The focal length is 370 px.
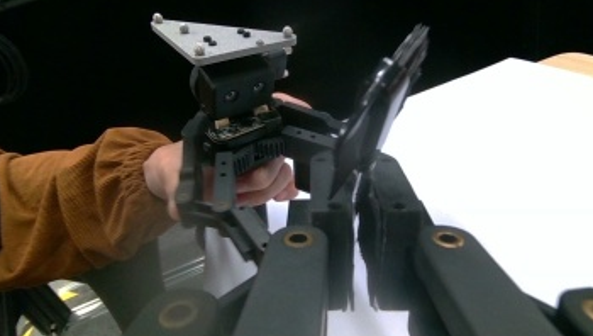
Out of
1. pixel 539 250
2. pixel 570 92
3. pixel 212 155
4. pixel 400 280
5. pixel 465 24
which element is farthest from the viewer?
pixel 465 24

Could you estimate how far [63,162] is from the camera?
1.119 ft

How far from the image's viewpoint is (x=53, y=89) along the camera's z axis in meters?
0.967

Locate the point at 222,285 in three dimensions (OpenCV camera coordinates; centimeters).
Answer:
(-6.5, 10.5, 33.5)

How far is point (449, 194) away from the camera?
0.340 metres

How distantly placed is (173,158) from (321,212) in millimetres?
238

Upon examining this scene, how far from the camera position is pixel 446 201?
1.096ft

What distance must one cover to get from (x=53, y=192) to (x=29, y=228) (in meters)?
0.045

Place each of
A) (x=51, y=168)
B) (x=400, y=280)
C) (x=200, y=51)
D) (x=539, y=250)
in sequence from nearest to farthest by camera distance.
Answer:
1. (x=400, y=280)
2. (x=200, y=51)
3. (x=539, y=250)
4. (x=51, y=168)

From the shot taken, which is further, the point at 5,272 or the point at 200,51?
the point at 5,272

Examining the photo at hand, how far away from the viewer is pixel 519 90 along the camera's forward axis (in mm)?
458

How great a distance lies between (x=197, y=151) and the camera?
0.226 m

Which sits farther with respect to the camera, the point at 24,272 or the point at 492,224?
the point at 24,272

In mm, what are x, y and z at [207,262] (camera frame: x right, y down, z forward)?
(-87, 93, 372)

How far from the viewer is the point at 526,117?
1.322 ft

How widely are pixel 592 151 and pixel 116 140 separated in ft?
1.431

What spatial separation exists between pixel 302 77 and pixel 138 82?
0.432 metres

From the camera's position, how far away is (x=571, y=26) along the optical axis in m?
0.964

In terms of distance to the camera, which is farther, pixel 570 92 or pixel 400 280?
pixel 570 92

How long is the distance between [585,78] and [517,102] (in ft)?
0.304

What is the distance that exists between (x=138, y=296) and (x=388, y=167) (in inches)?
17.58

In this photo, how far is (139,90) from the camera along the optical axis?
0.991 metres

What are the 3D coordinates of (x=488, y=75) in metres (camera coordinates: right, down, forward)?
(0.285, -0.137, 0.523)
